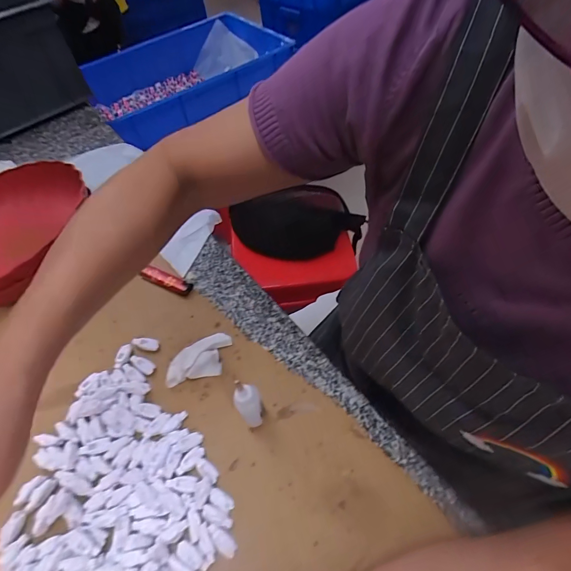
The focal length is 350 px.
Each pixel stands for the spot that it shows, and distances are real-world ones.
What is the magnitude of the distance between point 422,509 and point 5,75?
93.5 centimetres

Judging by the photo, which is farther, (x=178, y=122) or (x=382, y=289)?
(x=178, y=122)

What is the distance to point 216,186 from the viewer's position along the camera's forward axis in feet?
1.00

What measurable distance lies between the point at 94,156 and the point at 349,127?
1.833 feet

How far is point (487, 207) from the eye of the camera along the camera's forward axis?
0.19 meters

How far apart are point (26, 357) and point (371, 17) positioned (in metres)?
0.29

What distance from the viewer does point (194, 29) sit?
4.596 feet

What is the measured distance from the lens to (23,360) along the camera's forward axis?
210 millimetres

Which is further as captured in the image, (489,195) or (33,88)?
(33,88)

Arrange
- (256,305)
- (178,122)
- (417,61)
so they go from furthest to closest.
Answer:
(178,122) > (256,305) > (417,61)

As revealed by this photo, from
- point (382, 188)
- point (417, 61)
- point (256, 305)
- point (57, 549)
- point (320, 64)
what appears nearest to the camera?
point (417, 61)

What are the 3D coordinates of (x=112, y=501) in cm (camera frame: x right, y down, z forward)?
(-15.4, 19.3, 31.2)

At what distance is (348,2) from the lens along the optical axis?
5.709 feet

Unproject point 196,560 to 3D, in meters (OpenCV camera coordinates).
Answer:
(-0.072, 0.221, 0.280)

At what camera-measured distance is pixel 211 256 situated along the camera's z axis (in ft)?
1.57

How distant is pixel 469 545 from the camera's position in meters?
0.26

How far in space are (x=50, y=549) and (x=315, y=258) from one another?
2.075ft

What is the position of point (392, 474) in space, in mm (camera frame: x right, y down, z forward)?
(97, 171, 316)

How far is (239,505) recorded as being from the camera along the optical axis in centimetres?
30.4

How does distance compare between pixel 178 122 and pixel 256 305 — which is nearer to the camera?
pixel 256 305

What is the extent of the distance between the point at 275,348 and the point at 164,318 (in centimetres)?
14.1

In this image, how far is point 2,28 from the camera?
608mm

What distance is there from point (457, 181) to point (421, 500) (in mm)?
267
